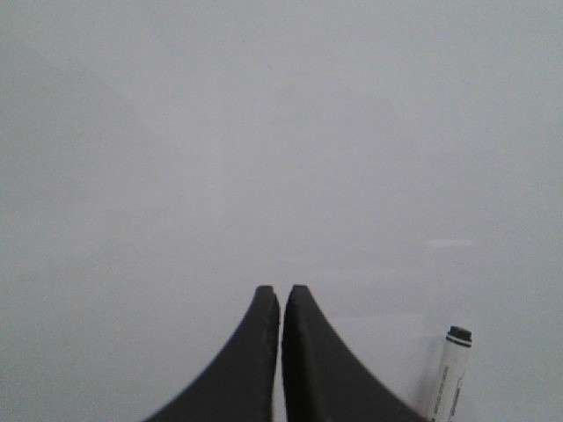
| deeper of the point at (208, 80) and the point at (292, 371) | the point at (208, 80) |
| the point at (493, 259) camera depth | 30 centimetres |
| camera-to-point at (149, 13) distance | 29 centimetres |
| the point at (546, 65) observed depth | 31 centimetres |
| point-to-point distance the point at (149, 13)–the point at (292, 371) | 26 centimetres |
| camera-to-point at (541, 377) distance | 30 centimetres |
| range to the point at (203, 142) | 29 centimetres |
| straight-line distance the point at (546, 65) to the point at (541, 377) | 22 centimetres |
